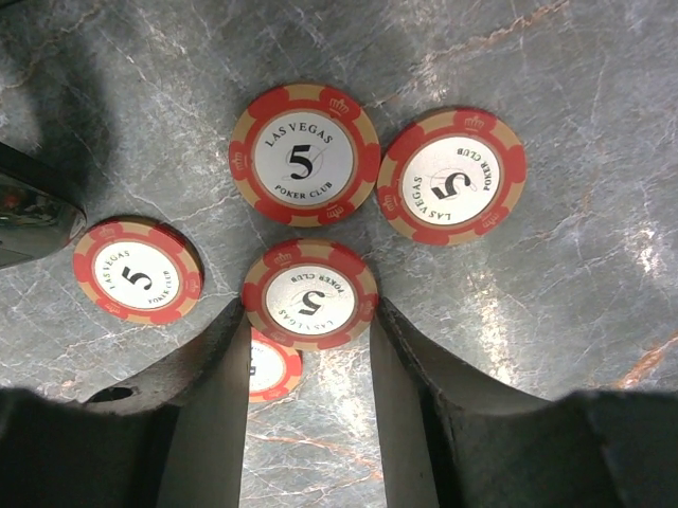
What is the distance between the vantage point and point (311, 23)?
0.10m

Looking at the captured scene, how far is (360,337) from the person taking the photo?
160mm

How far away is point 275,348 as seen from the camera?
0.520 feet

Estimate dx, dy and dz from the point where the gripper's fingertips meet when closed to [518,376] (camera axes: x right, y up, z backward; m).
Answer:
(0.075, -0.028, -0.024)

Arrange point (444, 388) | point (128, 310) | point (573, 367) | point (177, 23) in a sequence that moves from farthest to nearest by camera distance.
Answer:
point (573, 367)
point (128, 310)
point (177, 23)
point (444, 388)

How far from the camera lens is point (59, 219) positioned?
10.9 centimetres

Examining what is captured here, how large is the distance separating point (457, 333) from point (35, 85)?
14.5 cm

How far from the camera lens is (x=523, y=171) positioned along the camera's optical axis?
12.4 centimetres

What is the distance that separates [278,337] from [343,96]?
8.0 cm

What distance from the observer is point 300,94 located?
0.11 metres

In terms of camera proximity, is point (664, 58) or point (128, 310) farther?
point (128, 310)

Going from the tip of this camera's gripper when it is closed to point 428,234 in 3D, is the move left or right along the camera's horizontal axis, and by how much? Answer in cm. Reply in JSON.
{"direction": "right", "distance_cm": 3.4}

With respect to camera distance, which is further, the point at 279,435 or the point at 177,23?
the point at 279,435

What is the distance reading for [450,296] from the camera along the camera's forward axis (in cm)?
15.1

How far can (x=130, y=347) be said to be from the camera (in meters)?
0.16

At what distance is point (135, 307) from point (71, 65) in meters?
0.07

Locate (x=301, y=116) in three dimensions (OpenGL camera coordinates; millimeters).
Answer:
(-10, 34, -114)

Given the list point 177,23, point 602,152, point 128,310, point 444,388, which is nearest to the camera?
point 444,388

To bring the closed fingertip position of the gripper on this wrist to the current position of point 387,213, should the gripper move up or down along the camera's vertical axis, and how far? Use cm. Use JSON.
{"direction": "up", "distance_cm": 2.9}

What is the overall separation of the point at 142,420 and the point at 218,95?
0.09 m

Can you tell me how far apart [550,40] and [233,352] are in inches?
4.00

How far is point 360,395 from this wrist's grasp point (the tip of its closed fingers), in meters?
0.05

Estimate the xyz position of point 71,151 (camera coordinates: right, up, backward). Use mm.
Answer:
(-72, 28, -120)

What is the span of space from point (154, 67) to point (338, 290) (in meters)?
0.08

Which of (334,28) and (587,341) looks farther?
(587,341)

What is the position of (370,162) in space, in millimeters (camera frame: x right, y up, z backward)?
(8, 24, -121)

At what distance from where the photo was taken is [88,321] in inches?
6.04
